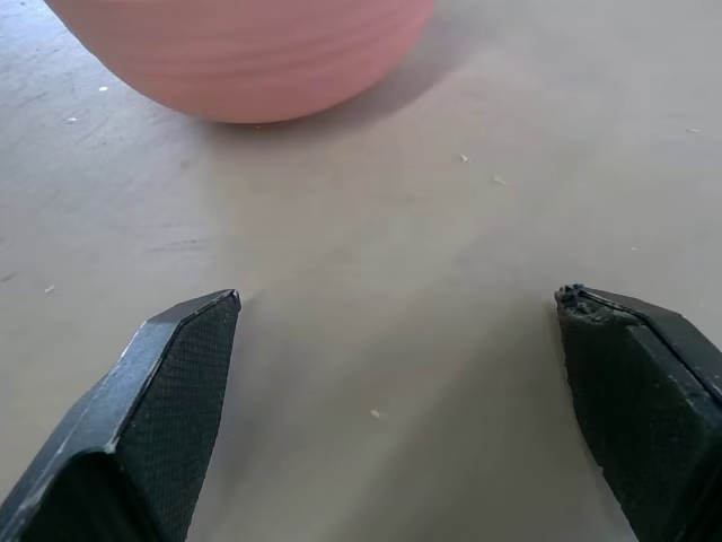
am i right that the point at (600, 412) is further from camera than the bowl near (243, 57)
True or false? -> false
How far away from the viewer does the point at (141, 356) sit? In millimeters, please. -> 68 millimeters.
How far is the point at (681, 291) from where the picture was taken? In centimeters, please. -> It's about 10.2 centimeters away.
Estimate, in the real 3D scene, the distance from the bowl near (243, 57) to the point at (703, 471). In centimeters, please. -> It's about 11.6 centimeters.
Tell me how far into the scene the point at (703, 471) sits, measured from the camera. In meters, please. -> That's 0.058 meters.
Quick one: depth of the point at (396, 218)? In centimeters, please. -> About 11.8 centimeters from the camera.
